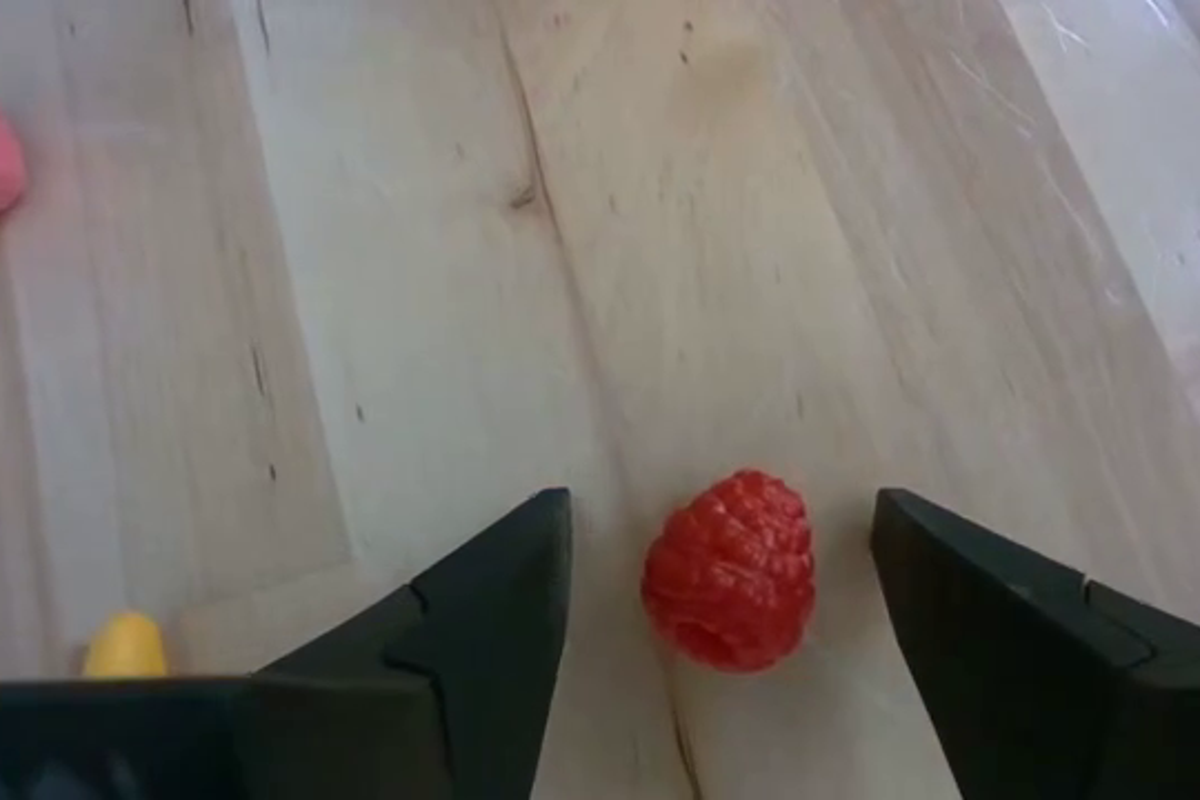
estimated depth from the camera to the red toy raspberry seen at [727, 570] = 9.7 centimeters.
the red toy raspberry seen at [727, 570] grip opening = 2.4 centimeters.
